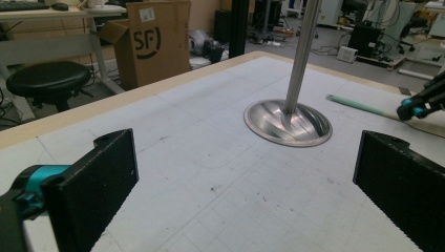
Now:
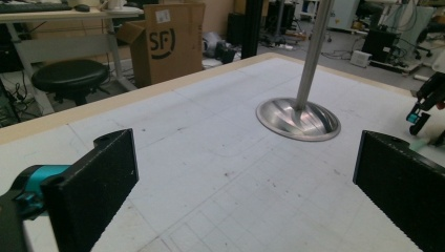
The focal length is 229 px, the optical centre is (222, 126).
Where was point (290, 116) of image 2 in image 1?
[279, 119]
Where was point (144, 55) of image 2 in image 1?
[129, 55]
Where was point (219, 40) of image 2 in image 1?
[207, 38]
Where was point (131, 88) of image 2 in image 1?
[116, 90]
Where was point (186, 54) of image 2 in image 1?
[172, 53]
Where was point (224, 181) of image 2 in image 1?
[209, 197]
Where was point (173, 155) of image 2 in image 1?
[154, 169]
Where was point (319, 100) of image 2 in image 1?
[309, 101]
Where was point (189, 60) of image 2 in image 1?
[176, 59]
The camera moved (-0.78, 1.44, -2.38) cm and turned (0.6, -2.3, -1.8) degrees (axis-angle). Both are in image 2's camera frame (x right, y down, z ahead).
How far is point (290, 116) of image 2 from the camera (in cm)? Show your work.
Match in image 1: (279, 119)
Lens distortion: small
Without the rotation = (279, 119) rotated by (-0.6, 2.3, 1.8) degrees = (289, 123)
Shift in y = 123 − 116 = 7 px, too small to triangulate
Estimated depth ≈ 40.5 cm
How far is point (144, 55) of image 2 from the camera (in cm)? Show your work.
Match in image 1: (129, 55)
Lens distortion: small
Without the rotation = (129, 55) rotated by (-0.6, 2.3, 1.8) degrees = (142, 56)
Shift in x = 142 − 144 = -2 px, too small to triangulate
Estimated depth ≈ 166.8 cm
